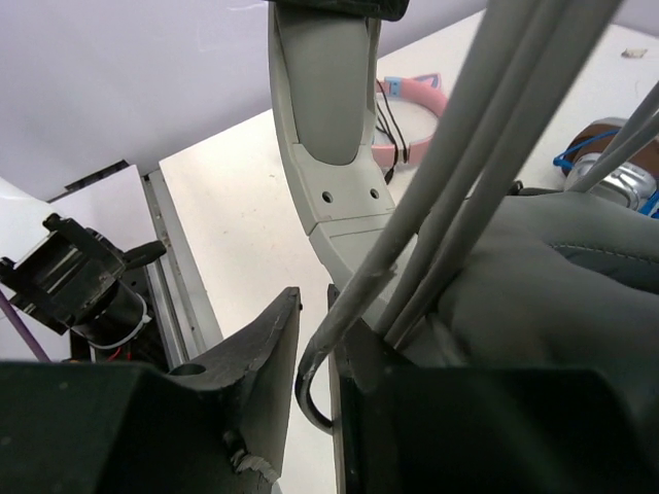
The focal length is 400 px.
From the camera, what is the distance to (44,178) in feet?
1.94

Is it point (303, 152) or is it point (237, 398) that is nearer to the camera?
point (237, 398)

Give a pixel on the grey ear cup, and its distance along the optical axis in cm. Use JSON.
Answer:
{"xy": [556, 278], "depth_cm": 8.3}

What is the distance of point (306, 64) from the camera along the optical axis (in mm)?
128

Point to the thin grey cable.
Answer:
[484,154]

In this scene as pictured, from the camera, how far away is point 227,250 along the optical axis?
1.558 feet

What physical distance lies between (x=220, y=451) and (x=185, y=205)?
529 millimetres

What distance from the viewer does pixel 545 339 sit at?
0.07 metres

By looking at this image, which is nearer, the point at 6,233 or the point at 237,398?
the point at 237,398

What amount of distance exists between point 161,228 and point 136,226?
34mm

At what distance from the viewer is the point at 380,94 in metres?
0.58

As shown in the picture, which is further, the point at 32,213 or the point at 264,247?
the point at 264,247

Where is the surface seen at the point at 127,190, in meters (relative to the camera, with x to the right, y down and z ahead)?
(-0.296, -0.091, 0.584)

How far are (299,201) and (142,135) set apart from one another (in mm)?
576

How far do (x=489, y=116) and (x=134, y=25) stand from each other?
1.975 feet

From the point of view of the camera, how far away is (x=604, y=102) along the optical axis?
500 mm

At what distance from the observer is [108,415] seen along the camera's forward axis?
1.26 inches

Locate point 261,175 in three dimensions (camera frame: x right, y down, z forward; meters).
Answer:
(-0.093, -0.105, 0.547)

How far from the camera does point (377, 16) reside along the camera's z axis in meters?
0.13
